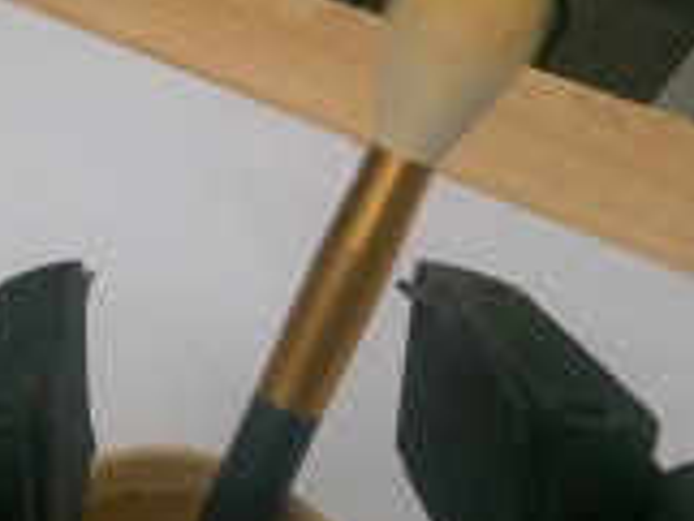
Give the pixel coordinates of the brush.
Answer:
[321,316]

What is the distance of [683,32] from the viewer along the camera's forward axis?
5.205 ft

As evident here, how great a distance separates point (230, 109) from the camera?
1.184ft

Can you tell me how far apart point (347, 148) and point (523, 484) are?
276 millimetres

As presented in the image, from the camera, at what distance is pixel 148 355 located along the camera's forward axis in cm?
28.2

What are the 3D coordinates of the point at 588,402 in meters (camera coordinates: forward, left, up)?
(0.079, -0.019, -0.011)

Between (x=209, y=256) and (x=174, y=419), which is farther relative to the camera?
(x=209, y=256)

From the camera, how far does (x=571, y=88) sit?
40.8 centimetres

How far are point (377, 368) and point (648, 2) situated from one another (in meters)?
1.500

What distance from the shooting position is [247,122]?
0.356m

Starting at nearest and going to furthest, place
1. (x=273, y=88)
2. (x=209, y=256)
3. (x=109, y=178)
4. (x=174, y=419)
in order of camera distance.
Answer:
(x=174, y=419) < (x=209, y=256) < (x=109, y=178) < (x=273, y=88)

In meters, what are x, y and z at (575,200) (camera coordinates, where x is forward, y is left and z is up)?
(0.365, -0.081, 0.021)

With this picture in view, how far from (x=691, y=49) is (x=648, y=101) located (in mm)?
146

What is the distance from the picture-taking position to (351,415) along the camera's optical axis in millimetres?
274

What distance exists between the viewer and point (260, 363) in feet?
0.931

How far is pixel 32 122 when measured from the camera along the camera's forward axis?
1.150 ft

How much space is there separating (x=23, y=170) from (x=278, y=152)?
0.308ft

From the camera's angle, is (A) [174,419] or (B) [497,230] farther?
(B) [497,230]
